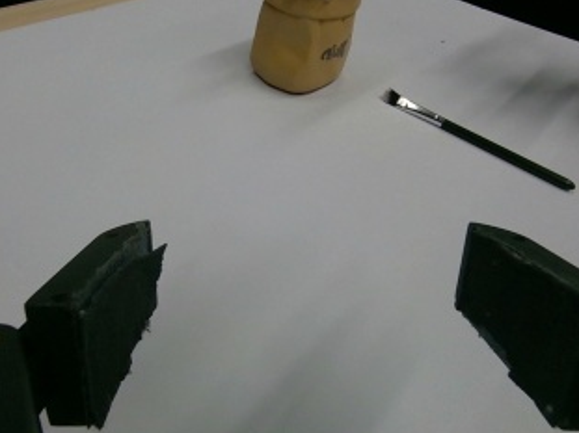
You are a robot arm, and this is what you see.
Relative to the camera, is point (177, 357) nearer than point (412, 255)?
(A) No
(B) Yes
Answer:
B
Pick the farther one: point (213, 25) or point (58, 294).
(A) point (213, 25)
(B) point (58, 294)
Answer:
A
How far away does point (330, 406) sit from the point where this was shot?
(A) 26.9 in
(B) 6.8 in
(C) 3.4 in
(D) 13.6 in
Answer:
B
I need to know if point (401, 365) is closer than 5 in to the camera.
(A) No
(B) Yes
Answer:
A
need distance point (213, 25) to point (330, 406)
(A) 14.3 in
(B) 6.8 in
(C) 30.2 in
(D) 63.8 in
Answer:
A
